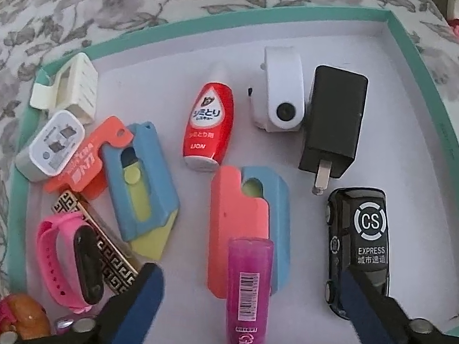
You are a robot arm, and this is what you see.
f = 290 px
If the pink watch at (80,266) were exchanged with the black toy car at (358,221), would the pink watch at (80,266) have to travel leftward in the camera's view?
no
To push the black toy car at (358,221) off the nearer of the photo's left and right edges, which side of it do I poke, right or left?
left
Of two statements, 'the black plug at (339,92) is left of the centre' and 'the black plug at (339,92) is right of the centre', which is true, the first or the second?
the second
